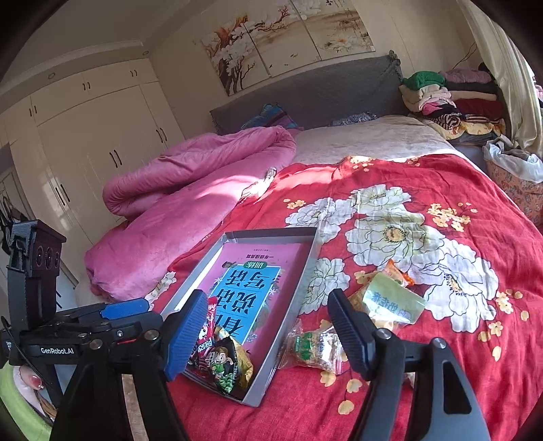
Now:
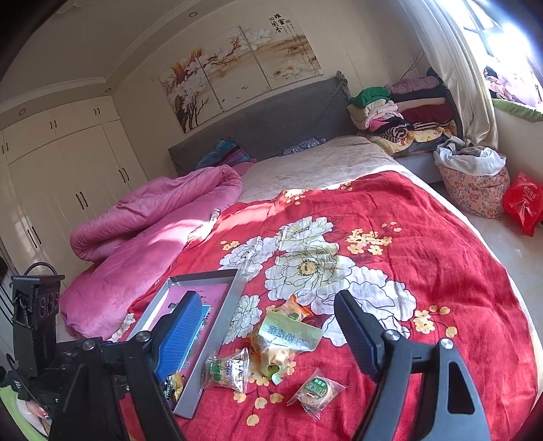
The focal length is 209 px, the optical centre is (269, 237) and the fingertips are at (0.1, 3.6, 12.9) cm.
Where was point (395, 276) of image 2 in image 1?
[482, 254]
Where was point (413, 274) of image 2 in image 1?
[496, 255]
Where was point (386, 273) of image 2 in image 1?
[474, 250]
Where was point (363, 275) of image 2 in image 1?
[455, 249]
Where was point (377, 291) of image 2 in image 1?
[469, 266]
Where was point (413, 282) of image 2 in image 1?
[497, 262]
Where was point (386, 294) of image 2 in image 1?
[477, 270]
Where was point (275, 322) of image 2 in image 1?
[380, 288]
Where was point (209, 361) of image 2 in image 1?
[294, 334]
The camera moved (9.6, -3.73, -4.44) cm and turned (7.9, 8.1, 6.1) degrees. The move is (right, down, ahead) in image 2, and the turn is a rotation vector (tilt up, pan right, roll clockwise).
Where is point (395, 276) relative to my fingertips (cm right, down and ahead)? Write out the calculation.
In image 1: (482, 254)
Lens distortion: too large to triangulate
Depth by eye ≈ 26.3 cm
Right of the camera ≈ 18.7 cm
Down from the camera ≈ 5.8 cm
Offset = (right, down, depth) - fingertips = (18.7, 5.8, 26.3) - (0.1, 3.6, 12.9) = (18.6, 2.2, 13.4) cm
Is that point where the fingertips would close? no
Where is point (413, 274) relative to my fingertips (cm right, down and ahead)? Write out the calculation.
In image 1: (496, 255)
Lens distortion: too large to triangulate
Depth by eye ≈ 24.9 cm
Right of the camera ≈ 21.1 cm
Down from the camera ≈ 5.4 cm
Offset = (right, down, depth) - fingertips = (21.1, 5.4, 24.9) - (0.1, 3.6, 12.9) = (21.0, 1.8, 12.0) cm
Is that point where the fingertips would close? no
